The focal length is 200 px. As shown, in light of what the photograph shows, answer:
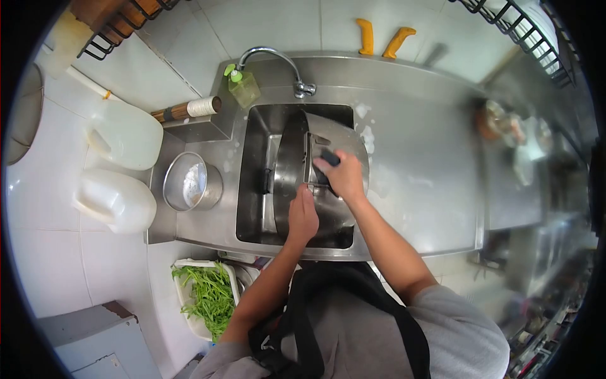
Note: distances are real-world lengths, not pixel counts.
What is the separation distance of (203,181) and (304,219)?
0.317 meters

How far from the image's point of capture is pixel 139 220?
35.3cm

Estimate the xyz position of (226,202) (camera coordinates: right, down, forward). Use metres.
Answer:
(-0.255, 0.047, 0.581)

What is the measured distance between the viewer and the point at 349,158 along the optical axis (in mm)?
374

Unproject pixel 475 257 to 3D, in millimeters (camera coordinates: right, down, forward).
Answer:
(1405, 588, 1076)

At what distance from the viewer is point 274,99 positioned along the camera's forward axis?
64.1cm

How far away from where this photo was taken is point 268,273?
1.177ft

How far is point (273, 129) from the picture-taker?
871mm

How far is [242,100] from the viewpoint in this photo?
0.612 metres

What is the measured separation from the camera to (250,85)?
22.19 inches

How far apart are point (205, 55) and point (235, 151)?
340mm

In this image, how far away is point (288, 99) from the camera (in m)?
0.633

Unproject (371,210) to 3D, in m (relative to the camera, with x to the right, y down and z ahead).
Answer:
(0.119, 0.042, 0.347)

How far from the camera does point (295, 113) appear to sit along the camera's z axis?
650mm

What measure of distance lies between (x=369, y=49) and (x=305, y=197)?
0.465 meters

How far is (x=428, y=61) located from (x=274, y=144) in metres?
0.753
